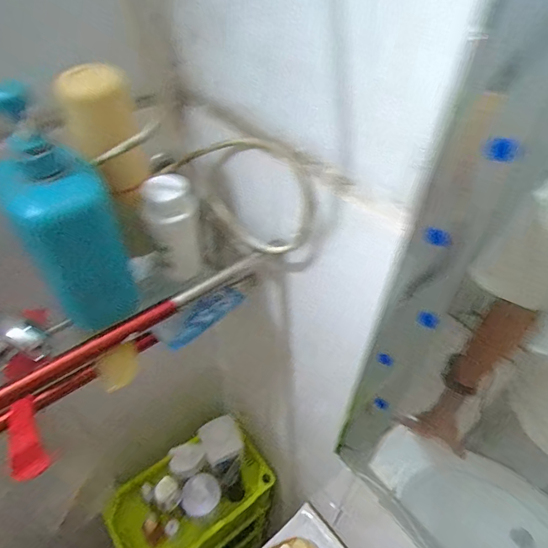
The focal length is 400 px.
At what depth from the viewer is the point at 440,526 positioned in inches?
34.89

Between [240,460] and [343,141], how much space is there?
0.737 metres

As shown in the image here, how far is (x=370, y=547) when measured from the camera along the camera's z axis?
0.778 m

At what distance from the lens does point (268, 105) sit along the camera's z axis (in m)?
0.392

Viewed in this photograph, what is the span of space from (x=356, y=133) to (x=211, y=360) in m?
0.634

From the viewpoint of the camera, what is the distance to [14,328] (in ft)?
1.251

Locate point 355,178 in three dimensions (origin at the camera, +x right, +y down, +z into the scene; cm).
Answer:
(6.9, -8.1, 34.2)

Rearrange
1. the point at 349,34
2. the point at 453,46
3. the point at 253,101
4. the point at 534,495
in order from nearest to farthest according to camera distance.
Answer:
the point at 453,46 → the point at 349,34 → the point at 253,101 → the point at 534,495

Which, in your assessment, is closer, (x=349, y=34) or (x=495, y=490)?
(x=349, y=34)

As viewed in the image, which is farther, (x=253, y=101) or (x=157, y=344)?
(x=157, y=344)

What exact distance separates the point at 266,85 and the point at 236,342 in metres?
0.619

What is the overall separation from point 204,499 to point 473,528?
22.86 inches

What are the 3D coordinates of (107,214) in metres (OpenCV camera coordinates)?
(-0.183, -0.066, 0.442)

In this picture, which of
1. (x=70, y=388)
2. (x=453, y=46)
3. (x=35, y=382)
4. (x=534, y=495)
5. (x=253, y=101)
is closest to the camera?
(x=453, y=46)

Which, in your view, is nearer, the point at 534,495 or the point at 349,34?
the point at 349,34

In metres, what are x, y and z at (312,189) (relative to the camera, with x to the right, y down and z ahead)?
(0.036, -0.080, 0.381)

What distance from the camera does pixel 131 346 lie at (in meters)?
0.488

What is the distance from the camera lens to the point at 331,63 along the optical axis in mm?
320

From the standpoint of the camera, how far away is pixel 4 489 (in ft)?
2.048

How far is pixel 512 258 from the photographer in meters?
0.693

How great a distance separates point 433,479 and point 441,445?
0.078 meters

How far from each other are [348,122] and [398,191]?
72 millimetres

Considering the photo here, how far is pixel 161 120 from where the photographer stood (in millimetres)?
500
